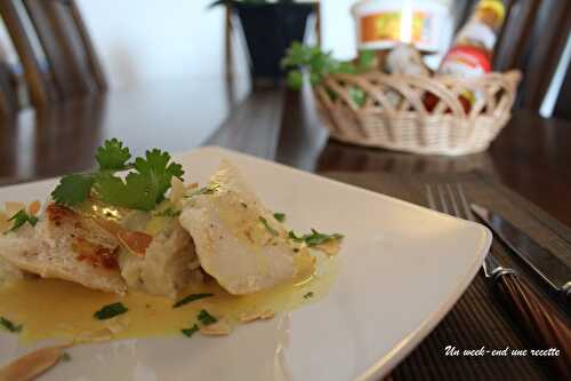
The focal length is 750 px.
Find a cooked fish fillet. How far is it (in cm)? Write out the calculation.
Position in the image: (238, 236)
Opposite edges: (208, 191), (271, 286)
Apparent size = sqrt((271 - 208)**2 + (286 - 191)**2) = 114 px
True size ~ 7.1 cm
Distance from the camera = focal length * true size / apparent size = 750 * 7.1 / 114 = 46.7 cm
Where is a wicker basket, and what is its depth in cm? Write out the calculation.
Position in the image: (410, 112)
Opposite edges: (319, 110), (508, 112)
Apparent size = sqrt((508 - 319)**2 + (112 - 110)**2) = 189 px
True size ~ 21.1 cm
Distance from the camera = focal length * true size / apparent size = 750 * 21.1 / 189 = 83.7 cm
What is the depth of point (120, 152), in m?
0.537
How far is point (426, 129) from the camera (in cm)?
82.4
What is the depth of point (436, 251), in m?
0.465
